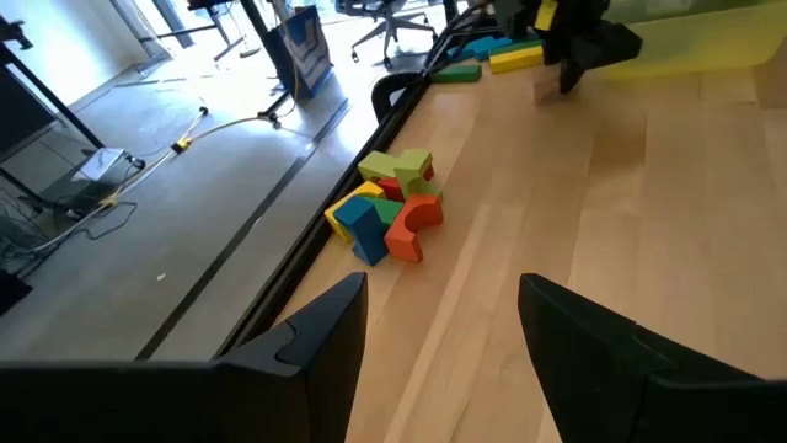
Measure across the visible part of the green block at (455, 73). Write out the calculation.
Physical size ≈ 7.7 cm
Edges: (430, 75), (481, 72)
Size in pixels = √((481 - 430)² + (75 - 72)²) = 51 px
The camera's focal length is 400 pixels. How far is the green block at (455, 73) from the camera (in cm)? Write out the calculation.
Distance from the camera = focal length × physical size / size in pixels = 400 × 7.7 / 51 = 60.4 cm
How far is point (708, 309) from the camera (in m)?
0.270
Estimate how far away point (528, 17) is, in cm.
39.6
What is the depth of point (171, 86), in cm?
388.1
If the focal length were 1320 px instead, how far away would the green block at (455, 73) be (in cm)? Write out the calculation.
Distance from the camera = focal length × physical size / size in pixels = 1320 × 7.7 / 51 = 199.3 cm
